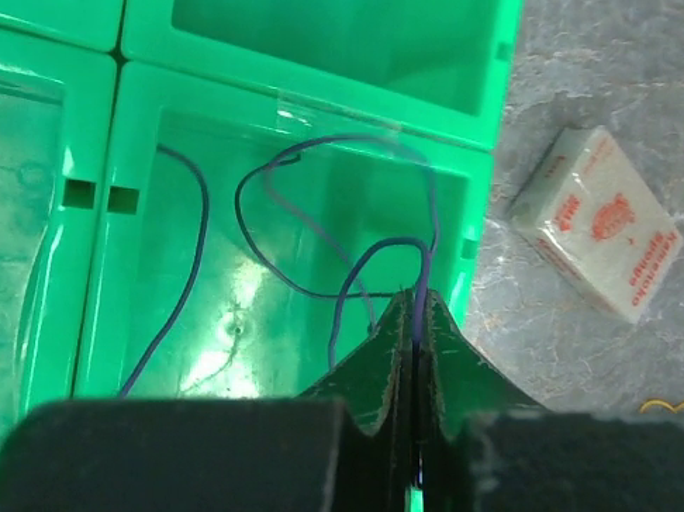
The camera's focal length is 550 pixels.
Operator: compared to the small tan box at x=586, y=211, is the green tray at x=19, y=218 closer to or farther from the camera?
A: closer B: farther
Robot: A: closer
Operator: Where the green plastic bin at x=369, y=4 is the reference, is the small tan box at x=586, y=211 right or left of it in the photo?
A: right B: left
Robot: A: right
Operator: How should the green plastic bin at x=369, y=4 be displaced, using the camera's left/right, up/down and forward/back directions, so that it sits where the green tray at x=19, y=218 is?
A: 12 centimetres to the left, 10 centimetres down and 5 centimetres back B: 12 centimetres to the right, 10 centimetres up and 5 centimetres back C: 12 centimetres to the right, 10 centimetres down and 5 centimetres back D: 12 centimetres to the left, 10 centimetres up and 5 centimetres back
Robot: A: 12 centimetres to the left, 10 centimetres down and 5 centimetres back
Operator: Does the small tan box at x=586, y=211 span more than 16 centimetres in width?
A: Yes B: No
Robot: B: No
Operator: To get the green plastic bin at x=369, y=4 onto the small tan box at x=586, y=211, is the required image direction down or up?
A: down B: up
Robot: A: down
